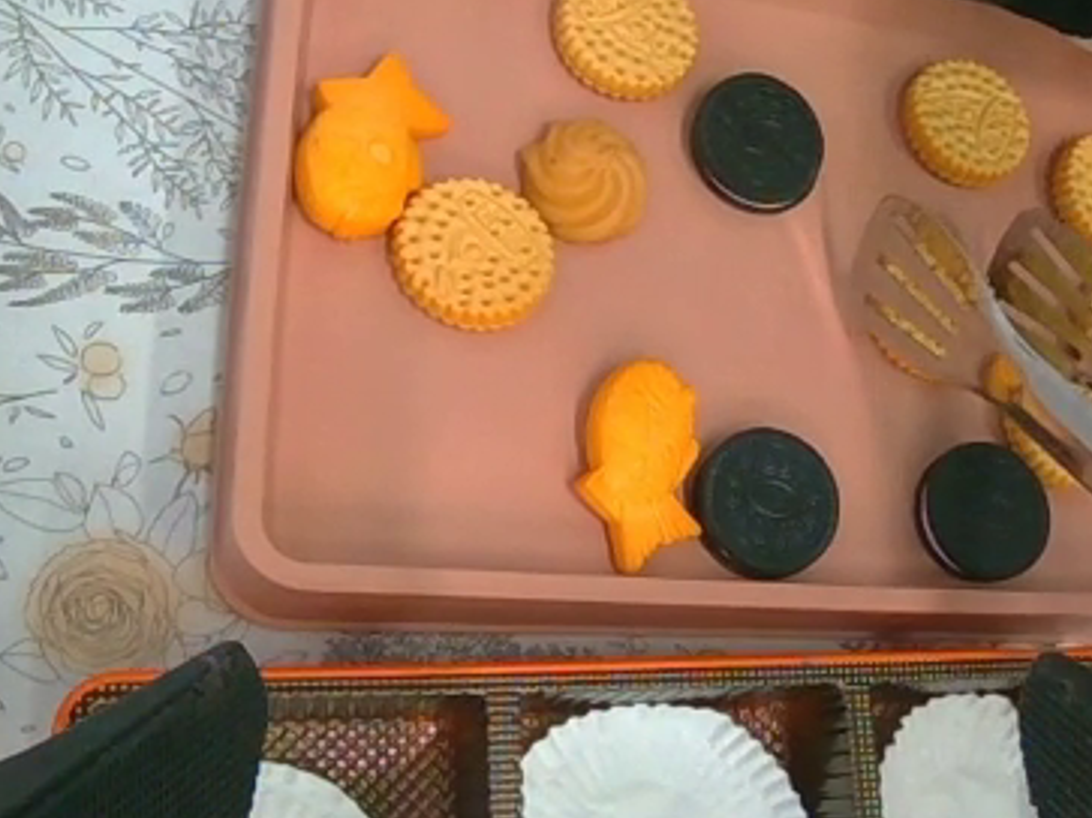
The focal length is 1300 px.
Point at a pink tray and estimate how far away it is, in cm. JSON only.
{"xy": [407, 521], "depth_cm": 37.0}
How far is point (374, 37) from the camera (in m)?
0.402
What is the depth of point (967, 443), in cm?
43.9
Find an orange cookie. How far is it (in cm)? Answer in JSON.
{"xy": [964, 115], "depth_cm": 45.7}
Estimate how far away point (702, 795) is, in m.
0.387
